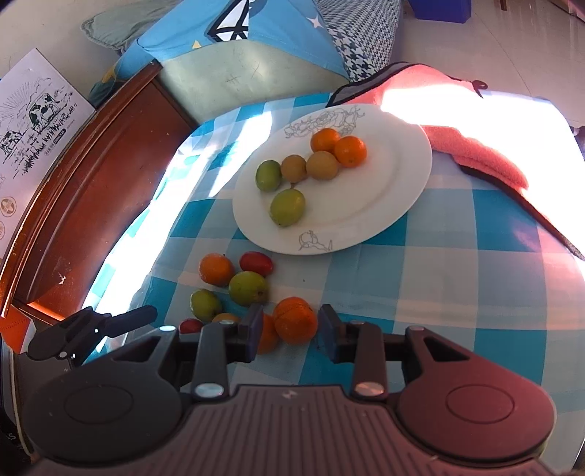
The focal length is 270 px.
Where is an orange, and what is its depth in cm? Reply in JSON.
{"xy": [295, 319], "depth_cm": 17.2}
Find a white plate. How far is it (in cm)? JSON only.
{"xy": [395, 190], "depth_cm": 20.4}
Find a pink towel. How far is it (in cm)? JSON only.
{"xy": [475, 147], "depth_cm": 16.9}
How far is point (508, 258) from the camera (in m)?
0.147
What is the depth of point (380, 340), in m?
0.081
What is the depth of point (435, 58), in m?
0.819
